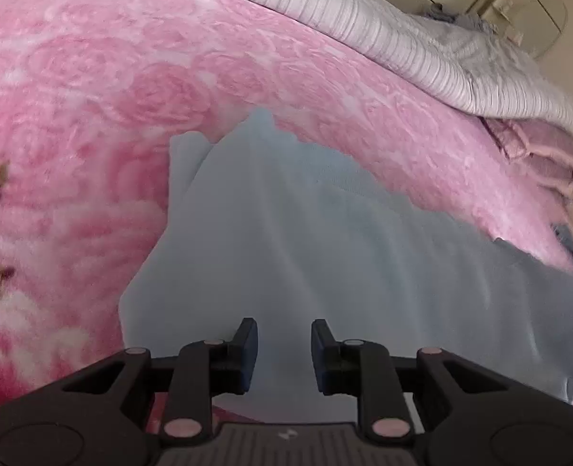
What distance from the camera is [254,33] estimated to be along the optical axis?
19.65 inches

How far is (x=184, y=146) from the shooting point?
242mm

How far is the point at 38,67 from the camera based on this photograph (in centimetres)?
23.8

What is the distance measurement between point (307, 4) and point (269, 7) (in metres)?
0.074

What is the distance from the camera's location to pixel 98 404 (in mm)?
59

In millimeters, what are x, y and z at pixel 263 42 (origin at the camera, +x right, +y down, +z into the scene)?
(-35, -294, 493)

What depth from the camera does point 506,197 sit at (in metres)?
0.644

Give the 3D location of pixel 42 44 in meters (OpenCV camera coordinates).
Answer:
(-0.247, -0.193, 0.259)

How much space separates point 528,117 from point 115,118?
3.387 ft

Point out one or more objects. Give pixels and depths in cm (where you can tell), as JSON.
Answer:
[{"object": "pink bed", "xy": [56, 103], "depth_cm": 22.4}, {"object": "light blue cloth", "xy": [342, 270]}]

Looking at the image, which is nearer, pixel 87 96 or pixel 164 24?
pixel 87 96

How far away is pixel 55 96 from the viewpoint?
0.228m

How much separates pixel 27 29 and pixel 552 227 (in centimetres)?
110.8

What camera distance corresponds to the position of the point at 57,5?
0.317 m

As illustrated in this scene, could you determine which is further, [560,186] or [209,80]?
[560,186]

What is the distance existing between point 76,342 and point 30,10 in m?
0.415

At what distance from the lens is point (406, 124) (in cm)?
57.5

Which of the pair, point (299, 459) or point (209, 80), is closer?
point (299, 459)
